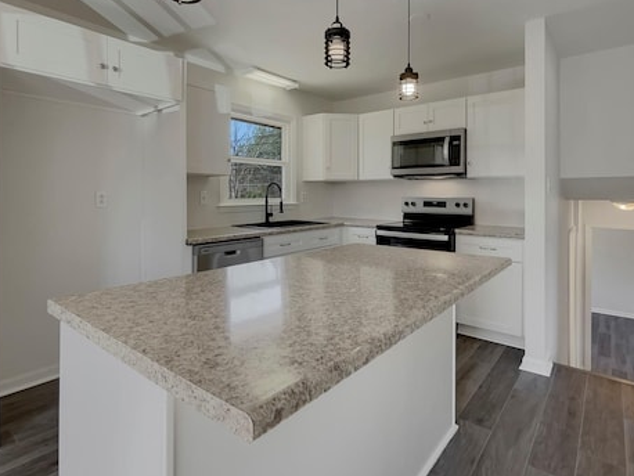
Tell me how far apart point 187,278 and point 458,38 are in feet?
8.78

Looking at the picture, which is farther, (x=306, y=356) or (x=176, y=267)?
(x=176, y=267)

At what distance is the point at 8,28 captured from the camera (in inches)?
73.3

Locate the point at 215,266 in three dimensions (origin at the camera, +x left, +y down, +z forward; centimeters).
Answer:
(75, 19, 290)

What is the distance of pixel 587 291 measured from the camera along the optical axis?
494 centimetres

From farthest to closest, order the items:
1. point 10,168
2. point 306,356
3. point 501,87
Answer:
1. point 501,87
2. point 10,168
3. point 306,356

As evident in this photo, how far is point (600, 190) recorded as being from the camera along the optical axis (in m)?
3.35

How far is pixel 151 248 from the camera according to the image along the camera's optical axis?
2.95m

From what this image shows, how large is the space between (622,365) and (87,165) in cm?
724

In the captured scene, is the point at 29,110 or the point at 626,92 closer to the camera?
the point at 29,110

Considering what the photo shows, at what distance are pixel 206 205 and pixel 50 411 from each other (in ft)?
6.05

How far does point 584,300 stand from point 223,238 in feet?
15.4

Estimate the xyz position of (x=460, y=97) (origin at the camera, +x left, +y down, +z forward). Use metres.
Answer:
(-1.46, -1.44, 3.65)

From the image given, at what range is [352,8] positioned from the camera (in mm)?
2313

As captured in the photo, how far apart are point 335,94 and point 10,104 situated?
126 inches

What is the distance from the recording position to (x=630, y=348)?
5.90m

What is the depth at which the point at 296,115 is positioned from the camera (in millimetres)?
4316

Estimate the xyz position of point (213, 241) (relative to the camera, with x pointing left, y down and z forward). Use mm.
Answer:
(756, 9, 2864)

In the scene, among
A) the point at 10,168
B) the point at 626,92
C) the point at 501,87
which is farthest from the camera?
the point at 501,87

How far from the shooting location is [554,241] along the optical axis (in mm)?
2947

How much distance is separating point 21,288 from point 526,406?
10.5 feet

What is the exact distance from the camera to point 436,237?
3278mm

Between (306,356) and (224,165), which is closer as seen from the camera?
(306,356)
